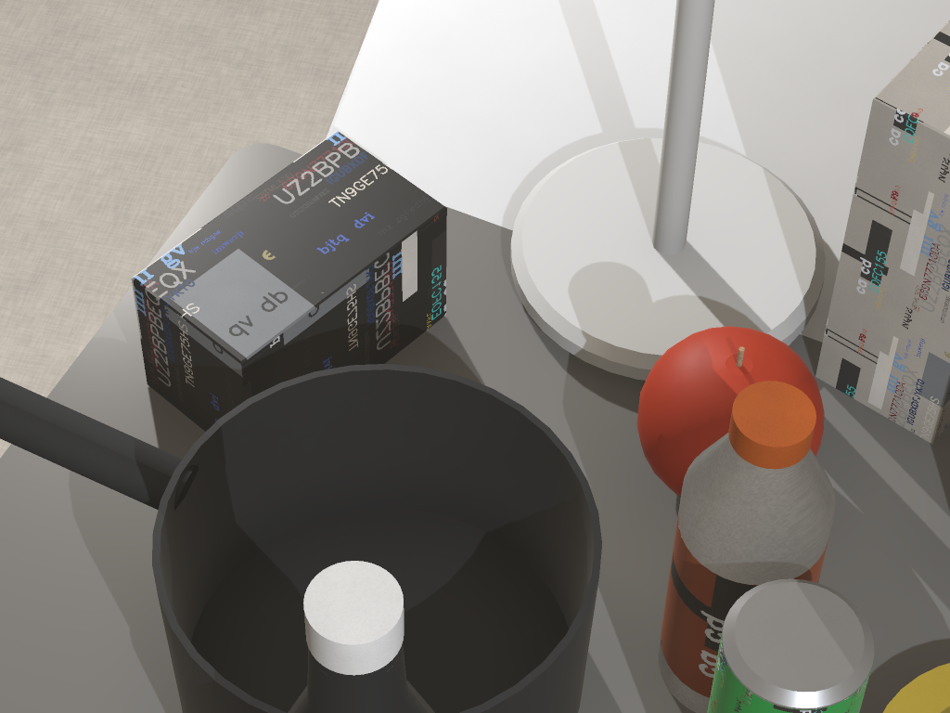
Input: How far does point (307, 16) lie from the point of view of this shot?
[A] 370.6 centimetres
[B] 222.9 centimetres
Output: B
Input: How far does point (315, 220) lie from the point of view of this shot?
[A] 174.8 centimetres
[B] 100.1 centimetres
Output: B
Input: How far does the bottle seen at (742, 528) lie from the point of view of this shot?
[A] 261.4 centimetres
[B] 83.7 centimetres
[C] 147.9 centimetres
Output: B
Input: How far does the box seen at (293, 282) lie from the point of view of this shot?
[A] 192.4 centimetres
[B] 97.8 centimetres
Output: B
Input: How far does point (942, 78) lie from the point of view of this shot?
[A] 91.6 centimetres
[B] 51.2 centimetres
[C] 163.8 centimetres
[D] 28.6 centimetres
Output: A
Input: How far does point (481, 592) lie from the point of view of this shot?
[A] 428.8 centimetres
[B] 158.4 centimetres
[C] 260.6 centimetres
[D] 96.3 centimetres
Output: D
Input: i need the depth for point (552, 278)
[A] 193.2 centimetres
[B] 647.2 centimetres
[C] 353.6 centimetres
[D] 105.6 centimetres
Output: D
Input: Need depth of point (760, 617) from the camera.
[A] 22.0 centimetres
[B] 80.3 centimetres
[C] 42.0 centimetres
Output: B
